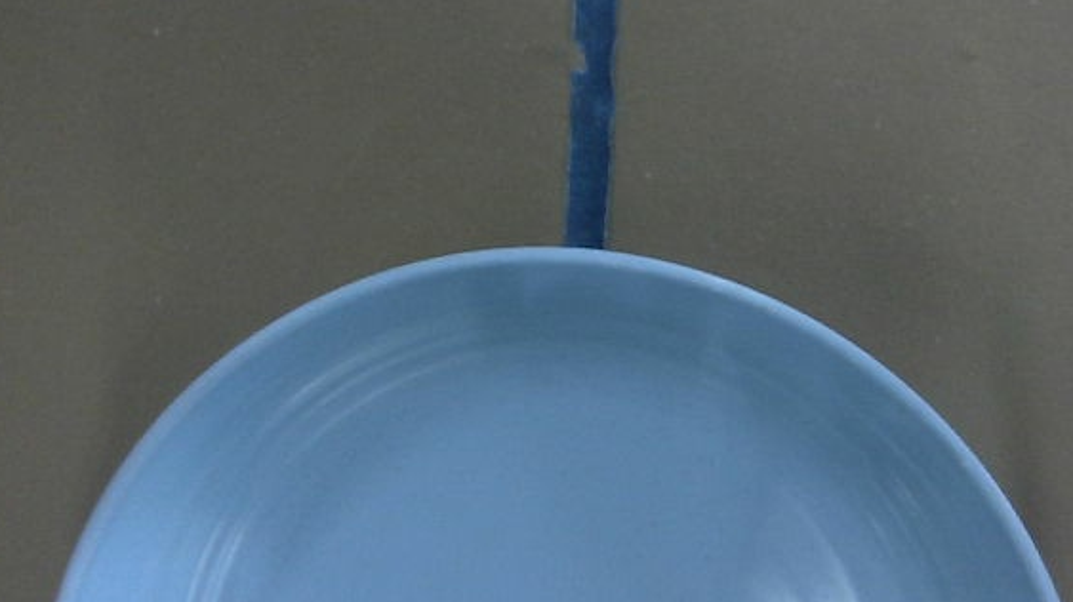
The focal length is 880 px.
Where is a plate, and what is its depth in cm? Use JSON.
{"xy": [454, 492], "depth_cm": 18.6}
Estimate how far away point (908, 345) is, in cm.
18.5
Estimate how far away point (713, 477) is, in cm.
18.3
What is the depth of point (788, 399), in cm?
17.7
